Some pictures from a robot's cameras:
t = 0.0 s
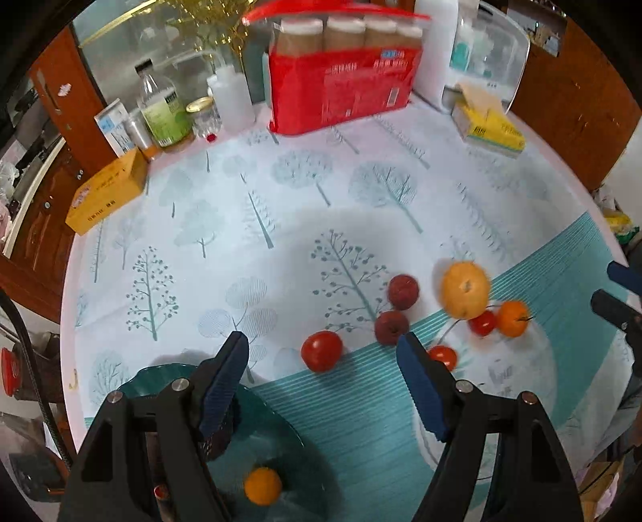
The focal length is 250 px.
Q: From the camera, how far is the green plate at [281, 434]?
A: 6.5 inches
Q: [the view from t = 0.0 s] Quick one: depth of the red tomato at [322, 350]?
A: 7.5 inches
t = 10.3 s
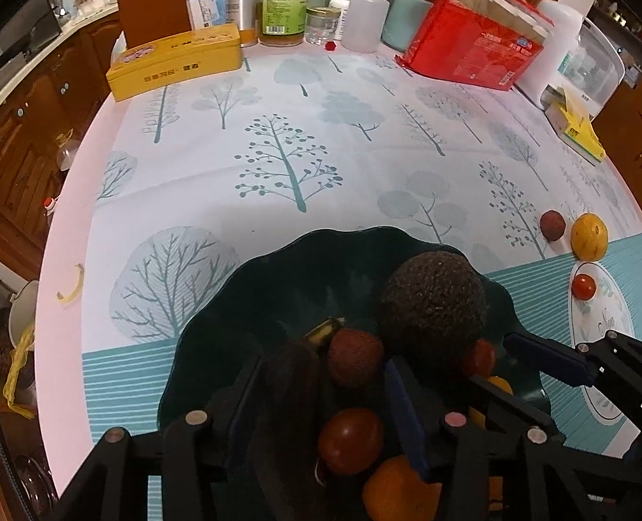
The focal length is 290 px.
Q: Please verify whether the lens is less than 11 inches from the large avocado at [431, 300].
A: yes
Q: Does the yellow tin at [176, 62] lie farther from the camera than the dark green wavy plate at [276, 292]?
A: yes
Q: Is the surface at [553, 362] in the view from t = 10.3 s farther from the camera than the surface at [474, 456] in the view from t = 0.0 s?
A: yes
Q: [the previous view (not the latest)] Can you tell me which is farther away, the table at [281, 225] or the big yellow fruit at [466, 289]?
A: the table
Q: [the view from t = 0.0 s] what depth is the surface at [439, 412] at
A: 2.5 inches
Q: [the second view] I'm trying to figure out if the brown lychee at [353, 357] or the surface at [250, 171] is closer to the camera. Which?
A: the brown lychee at [353, 357]
